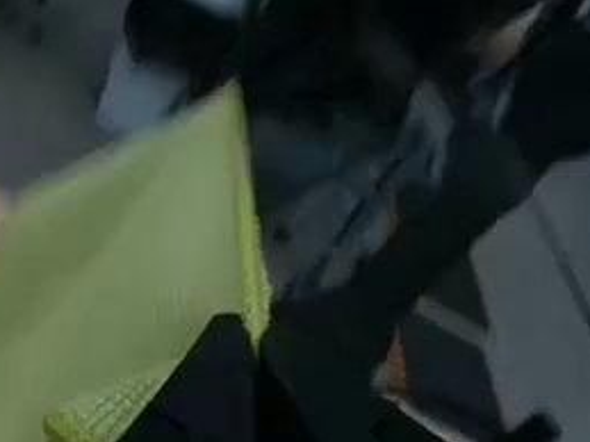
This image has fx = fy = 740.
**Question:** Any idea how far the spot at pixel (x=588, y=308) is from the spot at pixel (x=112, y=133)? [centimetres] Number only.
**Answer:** 263.3

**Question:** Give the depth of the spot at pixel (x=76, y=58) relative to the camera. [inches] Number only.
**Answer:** 114.8

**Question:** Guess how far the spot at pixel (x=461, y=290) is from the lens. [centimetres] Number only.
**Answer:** 331.4

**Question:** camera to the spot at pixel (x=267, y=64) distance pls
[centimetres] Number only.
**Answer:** 29.7

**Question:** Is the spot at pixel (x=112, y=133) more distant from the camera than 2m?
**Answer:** Yes

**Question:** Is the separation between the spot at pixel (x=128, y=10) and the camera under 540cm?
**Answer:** Yes

